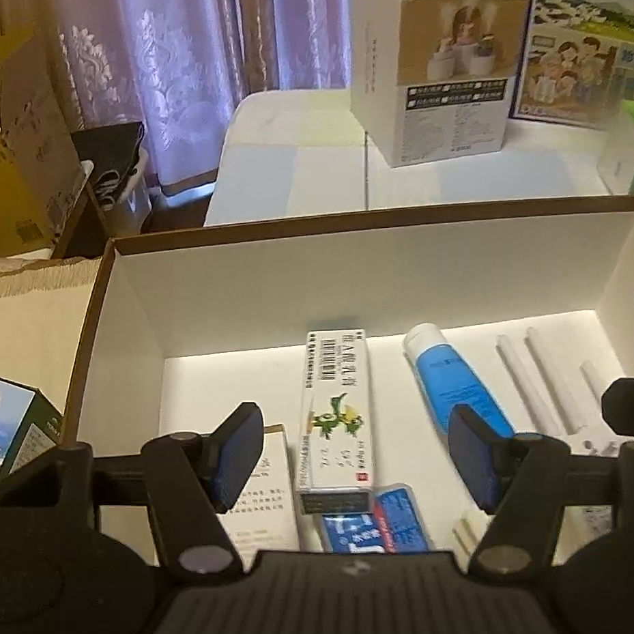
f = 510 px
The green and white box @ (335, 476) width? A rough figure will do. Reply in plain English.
The width of the green and white box @ (335, 476) is 4cm.

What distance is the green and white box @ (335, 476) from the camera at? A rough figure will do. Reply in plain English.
The range from the camera to the green and white box @ (335, 476) is 24cm.

